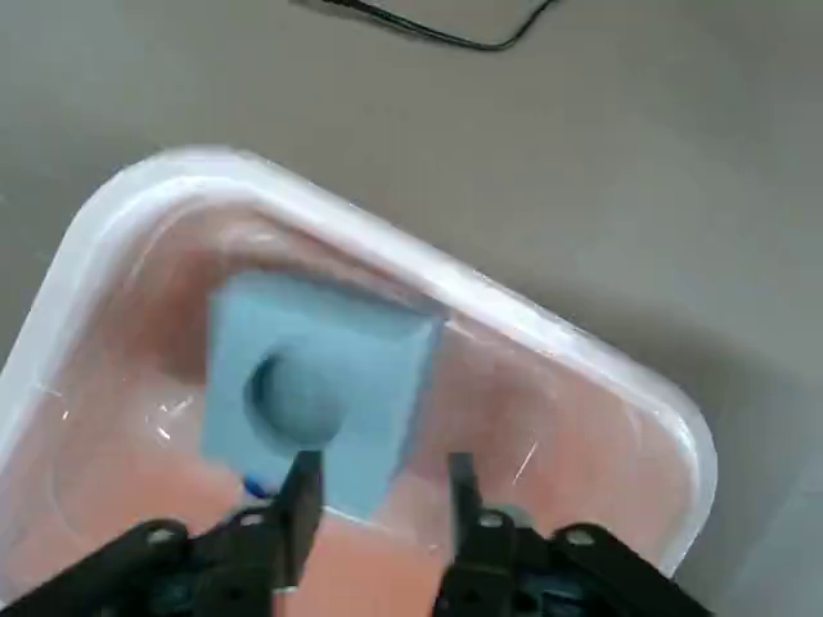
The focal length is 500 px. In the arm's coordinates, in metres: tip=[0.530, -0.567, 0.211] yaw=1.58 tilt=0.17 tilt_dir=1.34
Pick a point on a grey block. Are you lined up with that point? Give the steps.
Grey block: at (315, 386)
Spot straight below the gripper: (367, 378)
Gap right in the image ~ -0.027 m
Gap up in the image ~ -0.007 m
Image right, in the arm's axes = (cos(yaw), sin(yaw)) = (cos(1.58), sin(1.58)) = (-0.009, 1.000)
Image up, in the arm's axes = (-sin(yaw), cos(yaw)) = (-1.000, -0.009)
Move = gap right * image right + gap up * image up = -0.027 * (-0.009, 1.000) + (-0.007) * (-1.000, -0.009) = (0.007, -0.027) m
Target = tip + move = (0.530, -0.567) + (0.007, -0.027) = (0.537, -0.594) m
Distance to move = sqrt(0.007**2 + (-0.027)**2) = 0.028 m
Lined up (within 0.02 m)? 0.028 >= 0.02, so no
